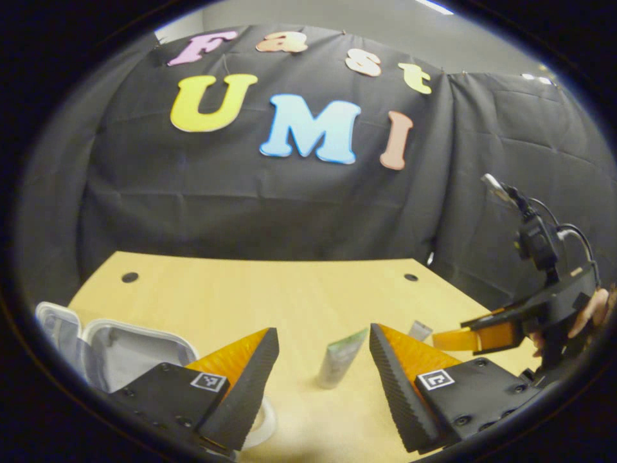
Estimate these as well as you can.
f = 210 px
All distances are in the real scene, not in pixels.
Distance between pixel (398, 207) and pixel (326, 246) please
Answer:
37.5 cm.
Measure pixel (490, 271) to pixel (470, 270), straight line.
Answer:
11.8 cm.
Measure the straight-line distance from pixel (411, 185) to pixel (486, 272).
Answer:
62.0 cm.
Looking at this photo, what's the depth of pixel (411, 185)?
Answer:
82.7 cm.
